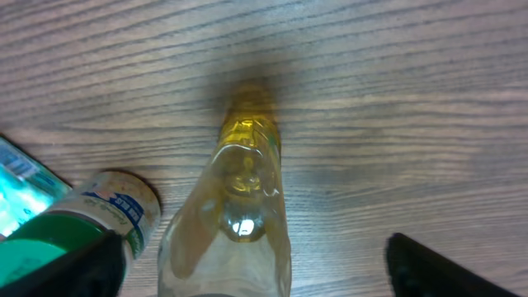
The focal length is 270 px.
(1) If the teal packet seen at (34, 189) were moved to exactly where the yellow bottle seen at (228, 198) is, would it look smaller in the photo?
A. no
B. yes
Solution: A
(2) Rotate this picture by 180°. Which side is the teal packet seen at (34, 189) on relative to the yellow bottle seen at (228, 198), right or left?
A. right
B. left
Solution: A
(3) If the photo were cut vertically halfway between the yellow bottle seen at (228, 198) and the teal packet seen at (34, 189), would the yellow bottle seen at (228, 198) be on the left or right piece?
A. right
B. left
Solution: A
